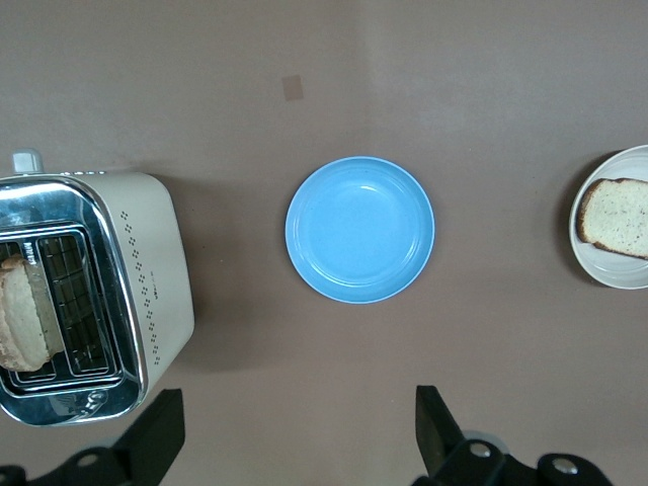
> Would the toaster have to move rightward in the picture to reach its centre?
yes
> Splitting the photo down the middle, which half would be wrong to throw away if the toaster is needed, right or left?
left
